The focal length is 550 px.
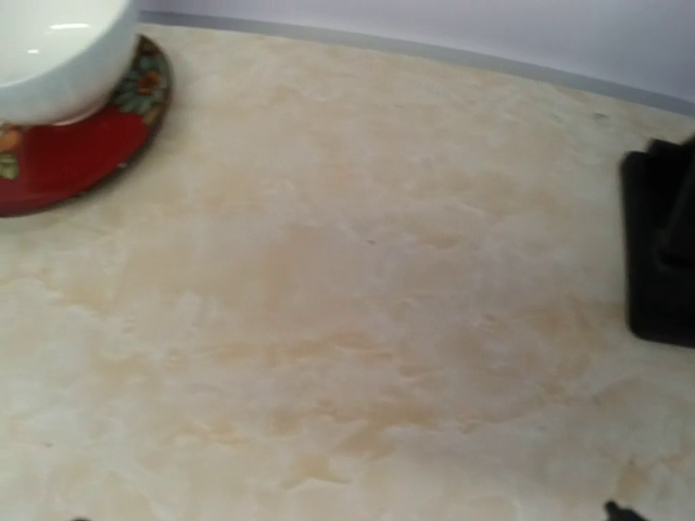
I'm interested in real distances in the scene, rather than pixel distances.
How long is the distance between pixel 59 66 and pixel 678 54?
37.3 cm

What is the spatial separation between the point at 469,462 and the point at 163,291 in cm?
16.6

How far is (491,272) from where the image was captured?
0.27m

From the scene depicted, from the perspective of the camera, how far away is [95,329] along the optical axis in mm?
259

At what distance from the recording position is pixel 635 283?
10.14 inches

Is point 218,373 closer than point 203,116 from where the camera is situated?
Yes

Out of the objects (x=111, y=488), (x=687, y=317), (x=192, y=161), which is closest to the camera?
(x=111, y=488)

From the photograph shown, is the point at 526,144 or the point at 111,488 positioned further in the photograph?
the point at 526,144

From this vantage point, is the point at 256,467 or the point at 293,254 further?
the point at 293,254

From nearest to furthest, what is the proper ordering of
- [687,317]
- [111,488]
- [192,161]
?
[111,488] < [687,317] < [192,161]

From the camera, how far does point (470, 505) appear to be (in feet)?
0.71

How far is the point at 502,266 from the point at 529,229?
0.03 meters

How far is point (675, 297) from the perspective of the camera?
25.0 centimetres

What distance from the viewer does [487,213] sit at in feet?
0.94

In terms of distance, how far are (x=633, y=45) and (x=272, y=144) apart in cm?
24.5

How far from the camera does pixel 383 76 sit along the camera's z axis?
338mm

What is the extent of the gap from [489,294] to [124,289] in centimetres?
18.2

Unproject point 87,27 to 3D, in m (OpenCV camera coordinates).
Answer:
(-0.158, -0.145, 0.311)

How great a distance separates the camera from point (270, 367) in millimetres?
248

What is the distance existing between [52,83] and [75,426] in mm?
169

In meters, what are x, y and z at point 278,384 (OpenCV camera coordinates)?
(-0.029, 0.056, 0.245)

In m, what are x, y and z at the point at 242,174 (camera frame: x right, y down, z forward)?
(-0.055, -0.048, 0.302)

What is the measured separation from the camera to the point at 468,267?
27.1 centimetres
